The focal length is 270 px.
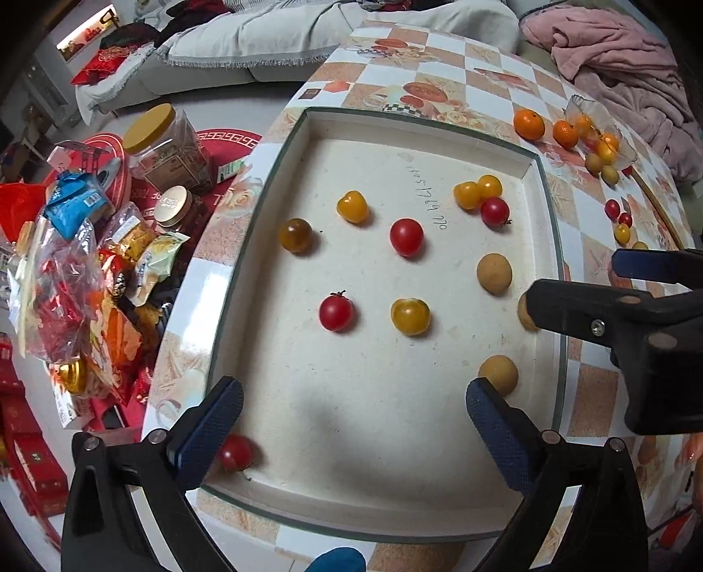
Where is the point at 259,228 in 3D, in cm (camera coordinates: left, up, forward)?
(6.3, 4.7, 16.7)

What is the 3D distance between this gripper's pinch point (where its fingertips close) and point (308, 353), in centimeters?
4.6

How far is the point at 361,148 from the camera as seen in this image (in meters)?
0.212

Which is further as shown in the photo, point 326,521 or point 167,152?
point 167,152

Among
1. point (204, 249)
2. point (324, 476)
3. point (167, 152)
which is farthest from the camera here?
point (167, 152)

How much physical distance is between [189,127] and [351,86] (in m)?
0.320

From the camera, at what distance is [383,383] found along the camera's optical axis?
16.0 centimetres

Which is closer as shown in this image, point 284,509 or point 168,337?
point 284,509

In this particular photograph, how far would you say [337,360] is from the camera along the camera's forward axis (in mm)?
165

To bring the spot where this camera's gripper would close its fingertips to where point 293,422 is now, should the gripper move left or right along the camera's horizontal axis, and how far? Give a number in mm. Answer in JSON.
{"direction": "left", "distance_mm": 38}

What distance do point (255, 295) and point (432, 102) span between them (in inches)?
10.89

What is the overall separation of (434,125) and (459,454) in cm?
24.8

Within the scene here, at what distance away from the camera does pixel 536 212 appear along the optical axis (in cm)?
18.1

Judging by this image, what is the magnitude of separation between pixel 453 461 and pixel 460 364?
0.066 m

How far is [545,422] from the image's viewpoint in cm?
13.0

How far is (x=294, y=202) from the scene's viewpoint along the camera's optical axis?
197mm

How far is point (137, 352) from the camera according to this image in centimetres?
26.1

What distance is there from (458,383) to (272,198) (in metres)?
0.177

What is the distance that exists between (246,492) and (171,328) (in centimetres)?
13.3

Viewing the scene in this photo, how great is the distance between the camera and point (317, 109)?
0.614ft

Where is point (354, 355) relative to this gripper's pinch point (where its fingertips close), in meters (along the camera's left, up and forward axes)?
(-0.001, 0.001, 0.035)

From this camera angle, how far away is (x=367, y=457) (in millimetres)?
149

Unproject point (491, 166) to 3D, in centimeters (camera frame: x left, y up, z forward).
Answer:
(-12.7, 12.4, 20.5)

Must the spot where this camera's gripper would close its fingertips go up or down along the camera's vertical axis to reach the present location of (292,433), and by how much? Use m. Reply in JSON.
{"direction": "down", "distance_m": 0.049}

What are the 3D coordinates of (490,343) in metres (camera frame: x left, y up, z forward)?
(-0.092, -0.029, 0.165)

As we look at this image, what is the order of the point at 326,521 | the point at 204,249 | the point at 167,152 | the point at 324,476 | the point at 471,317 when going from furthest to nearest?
1. the point at 167,152
2. the point at 204,249
3. the point at 471,317
4. the point at 324,476
5. the point at 326,521

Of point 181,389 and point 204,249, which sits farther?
point 204,249
